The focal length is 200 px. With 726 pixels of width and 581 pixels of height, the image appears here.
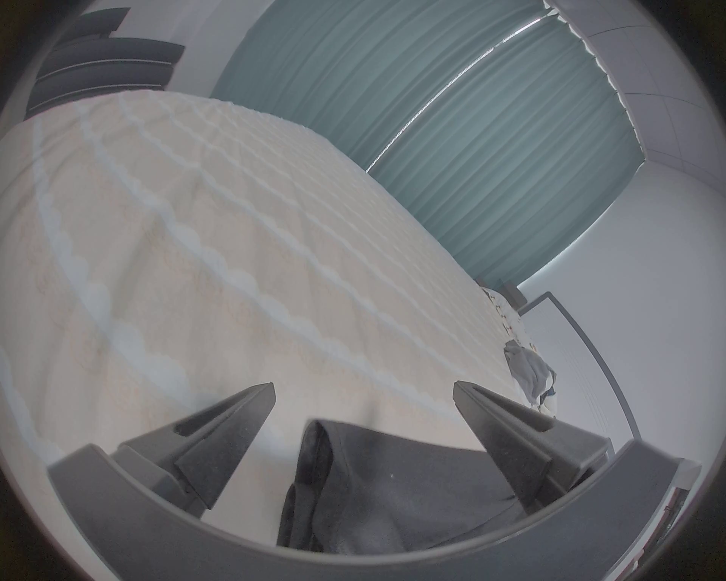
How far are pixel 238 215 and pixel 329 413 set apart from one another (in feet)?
0.600

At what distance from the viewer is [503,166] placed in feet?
3.671

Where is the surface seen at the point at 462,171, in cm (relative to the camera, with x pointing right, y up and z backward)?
(74.5, 89.2, -122.9)

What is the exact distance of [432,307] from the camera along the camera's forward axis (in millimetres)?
353

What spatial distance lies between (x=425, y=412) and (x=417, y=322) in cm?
12.9

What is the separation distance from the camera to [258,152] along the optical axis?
269mm

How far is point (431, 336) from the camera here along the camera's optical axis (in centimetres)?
27.9

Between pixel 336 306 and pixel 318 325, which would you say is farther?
pixel 336 306

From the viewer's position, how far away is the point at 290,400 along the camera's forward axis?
0.103 m

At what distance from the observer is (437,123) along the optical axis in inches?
42.24

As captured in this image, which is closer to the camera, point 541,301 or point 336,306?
point 336,306

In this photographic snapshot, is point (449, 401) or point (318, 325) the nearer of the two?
point (318, 325)

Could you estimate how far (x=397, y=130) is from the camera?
1153 mm

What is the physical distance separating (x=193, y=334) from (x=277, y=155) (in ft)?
1.210

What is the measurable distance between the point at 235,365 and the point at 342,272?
15.0 centimetres

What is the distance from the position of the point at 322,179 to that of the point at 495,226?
5.216ft

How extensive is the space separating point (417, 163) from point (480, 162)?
0.480 metres

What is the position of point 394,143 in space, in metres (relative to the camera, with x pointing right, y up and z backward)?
(0.230, 1.071, -1.215)

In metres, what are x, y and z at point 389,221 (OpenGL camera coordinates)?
(0.077, 0.199, -0.538)

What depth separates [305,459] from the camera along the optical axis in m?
0.083

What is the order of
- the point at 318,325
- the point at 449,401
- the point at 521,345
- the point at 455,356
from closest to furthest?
the point at 318,325, the point at 449,401, the point at 455,356, the point at 521,345

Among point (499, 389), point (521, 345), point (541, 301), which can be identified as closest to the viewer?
point (499, 389)

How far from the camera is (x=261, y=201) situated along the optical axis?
195 mm
